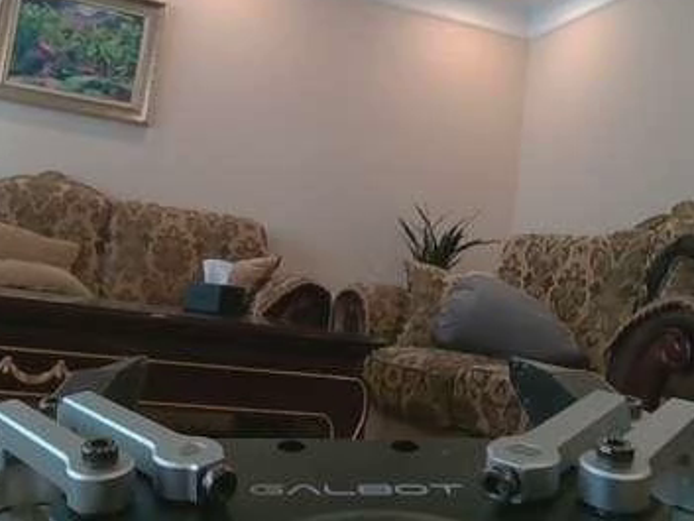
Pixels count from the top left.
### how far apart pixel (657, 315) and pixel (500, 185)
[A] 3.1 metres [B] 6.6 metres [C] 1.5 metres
[A]

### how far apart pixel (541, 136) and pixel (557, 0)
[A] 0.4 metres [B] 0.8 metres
[B]

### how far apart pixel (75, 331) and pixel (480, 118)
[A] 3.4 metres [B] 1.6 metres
[A]

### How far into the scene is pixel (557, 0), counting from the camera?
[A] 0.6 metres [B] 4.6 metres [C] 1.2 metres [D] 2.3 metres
[B]

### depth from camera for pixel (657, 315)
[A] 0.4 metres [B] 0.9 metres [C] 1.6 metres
[C]

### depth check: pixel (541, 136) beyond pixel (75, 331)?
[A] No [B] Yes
[B]

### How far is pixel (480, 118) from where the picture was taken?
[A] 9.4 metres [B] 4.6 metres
[B]

